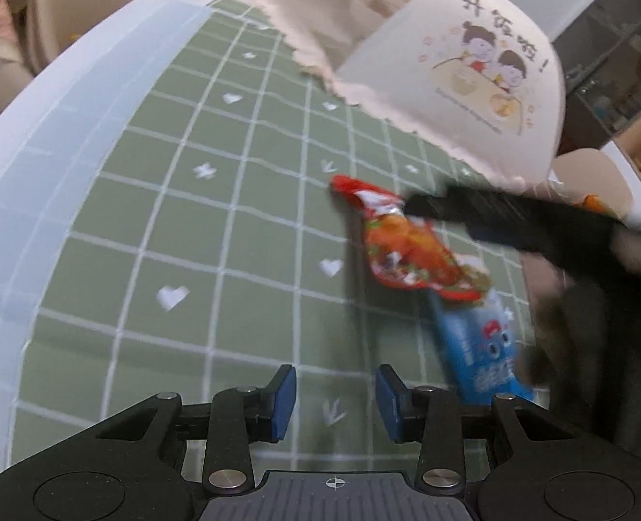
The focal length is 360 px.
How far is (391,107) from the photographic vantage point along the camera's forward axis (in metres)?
0.409

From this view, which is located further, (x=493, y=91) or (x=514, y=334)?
(x=493, y=91)

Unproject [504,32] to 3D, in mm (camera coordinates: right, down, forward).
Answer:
(252, -327, 388)

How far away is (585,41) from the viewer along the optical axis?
1.279m

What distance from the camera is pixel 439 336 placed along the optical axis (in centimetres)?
25.9

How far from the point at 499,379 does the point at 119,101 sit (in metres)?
0.360

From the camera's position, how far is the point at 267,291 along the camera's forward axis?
8.35 inches

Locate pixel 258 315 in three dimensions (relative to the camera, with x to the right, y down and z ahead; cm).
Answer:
(-3.5, 3.1, 20.1)

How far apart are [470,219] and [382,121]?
27.2 centimetres

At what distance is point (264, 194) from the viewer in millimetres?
252

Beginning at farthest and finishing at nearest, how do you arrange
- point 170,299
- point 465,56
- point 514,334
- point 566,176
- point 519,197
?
point 566,176
point 465,56
point 514,334
point 170,299
point 519,197

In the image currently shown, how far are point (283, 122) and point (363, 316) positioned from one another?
0.610ft

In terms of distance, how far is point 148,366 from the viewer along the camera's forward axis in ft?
0.518

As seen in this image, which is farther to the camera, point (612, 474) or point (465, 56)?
point (465, 56)

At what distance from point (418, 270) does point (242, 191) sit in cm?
13.2

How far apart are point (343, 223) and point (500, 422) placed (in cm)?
21.2

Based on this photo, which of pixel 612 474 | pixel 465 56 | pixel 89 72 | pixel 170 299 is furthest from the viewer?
pixel 465 56

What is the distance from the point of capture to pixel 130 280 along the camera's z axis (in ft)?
0.578

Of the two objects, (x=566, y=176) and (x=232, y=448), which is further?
(x=566, y=176)

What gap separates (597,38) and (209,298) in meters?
2.175

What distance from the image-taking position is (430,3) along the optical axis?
0.357 meters

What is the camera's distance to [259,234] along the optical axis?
232 mm

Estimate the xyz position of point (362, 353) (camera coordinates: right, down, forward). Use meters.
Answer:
(0.026, 0.058, 0.220)
